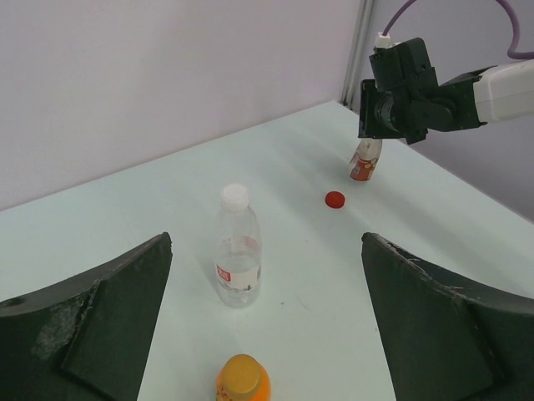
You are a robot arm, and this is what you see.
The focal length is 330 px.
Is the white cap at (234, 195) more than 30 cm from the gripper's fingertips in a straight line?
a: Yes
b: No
b

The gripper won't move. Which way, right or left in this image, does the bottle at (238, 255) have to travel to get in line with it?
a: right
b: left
a

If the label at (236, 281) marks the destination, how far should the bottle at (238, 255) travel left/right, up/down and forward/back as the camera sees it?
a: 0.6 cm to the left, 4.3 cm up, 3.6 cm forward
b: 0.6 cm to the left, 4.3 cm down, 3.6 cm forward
b

